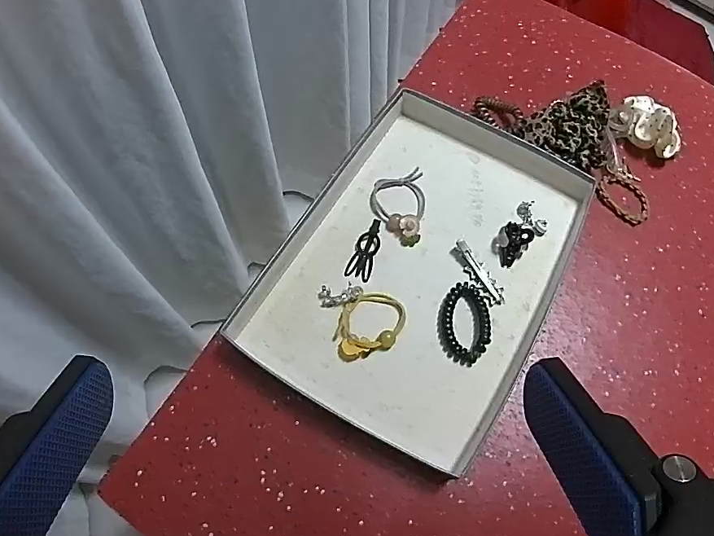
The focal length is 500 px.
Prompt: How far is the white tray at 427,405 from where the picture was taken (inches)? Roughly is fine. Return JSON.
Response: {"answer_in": 14}

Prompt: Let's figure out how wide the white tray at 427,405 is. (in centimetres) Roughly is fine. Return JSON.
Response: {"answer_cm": 22}

